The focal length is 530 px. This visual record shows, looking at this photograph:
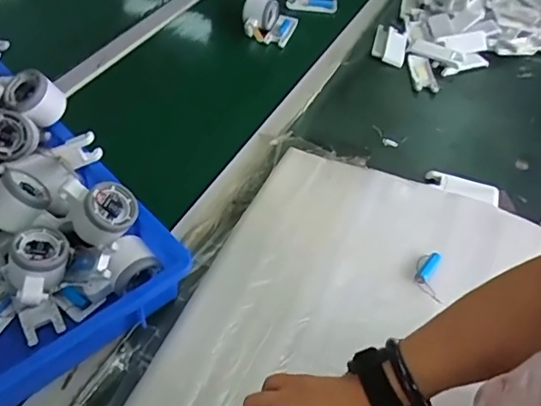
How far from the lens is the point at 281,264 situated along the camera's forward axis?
0.658 m

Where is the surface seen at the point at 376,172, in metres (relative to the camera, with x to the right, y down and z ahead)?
(0.150, -0.043, 0.760)

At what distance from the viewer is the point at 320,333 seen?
1.969 feet

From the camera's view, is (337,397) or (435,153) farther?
(435,153)

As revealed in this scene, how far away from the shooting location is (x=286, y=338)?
592 millimetres

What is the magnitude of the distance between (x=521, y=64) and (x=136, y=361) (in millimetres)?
894

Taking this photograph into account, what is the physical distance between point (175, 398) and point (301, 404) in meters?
0.142

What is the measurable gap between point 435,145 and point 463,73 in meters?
0.215

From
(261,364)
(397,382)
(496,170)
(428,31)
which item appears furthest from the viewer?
(428,31)

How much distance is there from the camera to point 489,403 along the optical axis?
32.5 centimetres

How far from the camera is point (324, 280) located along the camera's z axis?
25.57 inches

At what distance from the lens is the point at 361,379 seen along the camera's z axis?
1.436ft

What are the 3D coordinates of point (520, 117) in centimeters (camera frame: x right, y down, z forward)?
(41.4, -14.1, 89.2)

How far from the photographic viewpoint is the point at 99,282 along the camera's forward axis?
55.3 cm

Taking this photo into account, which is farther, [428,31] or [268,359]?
[428,31]

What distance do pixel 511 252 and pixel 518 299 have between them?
0.964 feet

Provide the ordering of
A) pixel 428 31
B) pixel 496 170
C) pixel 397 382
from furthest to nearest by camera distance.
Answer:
pixel 428 31
pixel 496 170
pixel 397 382

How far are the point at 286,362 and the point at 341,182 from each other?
283mm

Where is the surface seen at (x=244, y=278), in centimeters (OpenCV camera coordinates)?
(-3.1, 9.1, 63.4)

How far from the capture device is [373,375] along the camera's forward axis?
0.436m

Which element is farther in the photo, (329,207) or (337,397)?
(329,207)

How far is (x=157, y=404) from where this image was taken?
0.517m

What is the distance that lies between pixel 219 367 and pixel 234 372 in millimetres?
17
